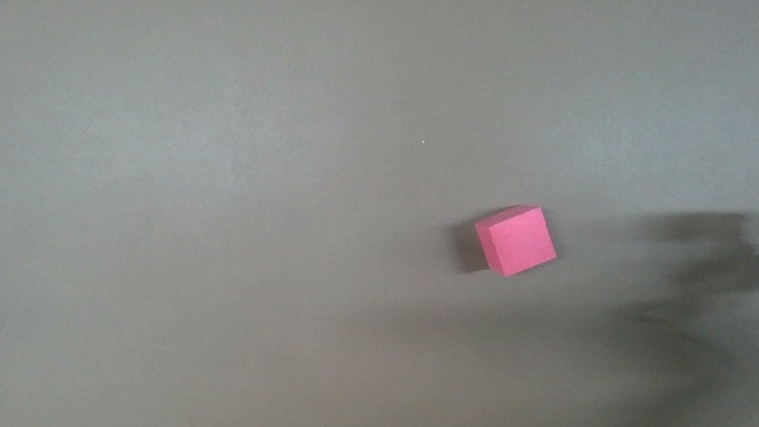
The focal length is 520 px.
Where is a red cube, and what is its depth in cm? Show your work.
Pixel: (516, 243)
Edge pixels: (506, 211), (526, 269)
Apparent span = sqrt((526 - 506)^2 + (269 - 211)^2) = 61 px
True span ≈ 6.7 cm
Depth = focal length * true span / apparent span = 520 * 6.7 / 61 = 57.1 cm
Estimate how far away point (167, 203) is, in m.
0.616
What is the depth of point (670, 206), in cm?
60.8
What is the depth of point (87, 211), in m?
0.619
